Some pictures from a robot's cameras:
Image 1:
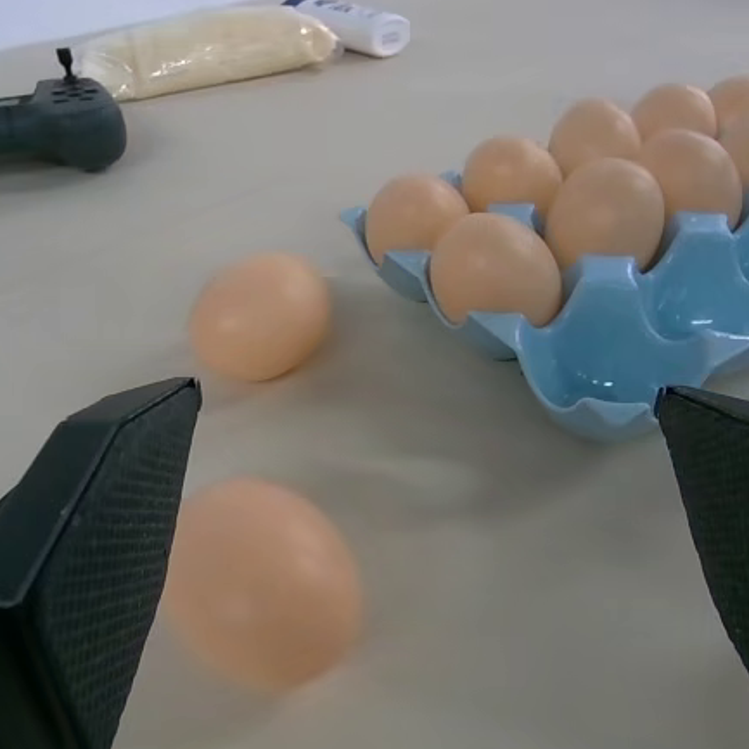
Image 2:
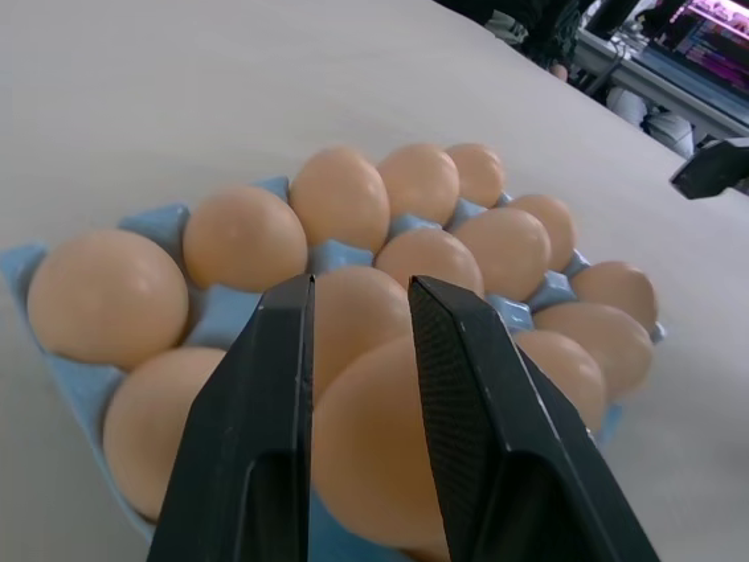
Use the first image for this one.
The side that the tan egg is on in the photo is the left.
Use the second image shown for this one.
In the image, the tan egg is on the left.
